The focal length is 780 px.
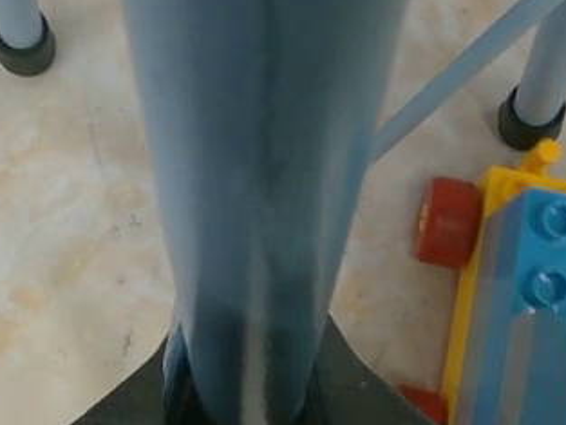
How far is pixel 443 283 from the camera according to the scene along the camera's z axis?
0.819 ft

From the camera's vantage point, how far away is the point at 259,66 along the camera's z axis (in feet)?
0.140

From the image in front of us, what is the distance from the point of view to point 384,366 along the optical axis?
9.63 inches

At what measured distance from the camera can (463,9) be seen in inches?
10.59

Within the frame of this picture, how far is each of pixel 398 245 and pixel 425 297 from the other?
19 mm

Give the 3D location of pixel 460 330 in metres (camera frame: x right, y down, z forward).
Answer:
(0.053, 0.035, 0.235)

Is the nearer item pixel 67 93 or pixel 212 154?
pixel 212 154

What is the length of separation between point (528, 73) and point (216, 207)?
0.617 feet

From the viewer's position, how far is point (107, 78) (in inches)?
10.27

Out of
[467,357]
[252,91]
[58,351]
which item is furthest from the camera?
[58,351]

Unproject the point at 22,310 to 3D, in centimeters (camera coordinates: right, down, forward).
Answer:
(-8.2, 3.1, 24.4)

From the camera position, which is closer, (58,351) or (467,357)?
(467,357)

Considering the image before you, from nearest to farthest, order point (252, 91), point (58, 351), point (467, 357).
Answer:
point (252, 91), point (467, 357), point (58, 351)

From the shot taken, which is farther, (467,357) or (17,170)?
(17,170)

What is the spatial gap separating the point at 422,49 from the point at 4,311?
16.2 centimetres

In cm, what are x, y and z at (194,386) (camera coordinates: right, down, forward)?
(-1.1, 2.1, 9.5)

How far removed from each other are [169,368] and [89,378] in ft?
0.487

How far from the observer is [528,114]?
240 millimetres

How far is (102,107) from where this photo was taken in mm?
259

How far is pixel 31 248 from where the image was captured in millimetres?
248

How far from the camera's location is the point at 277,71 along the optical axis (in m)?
0.043

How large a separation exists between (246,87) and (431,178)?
0.715 ft

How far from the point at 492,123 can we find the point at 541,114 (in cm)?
2.0
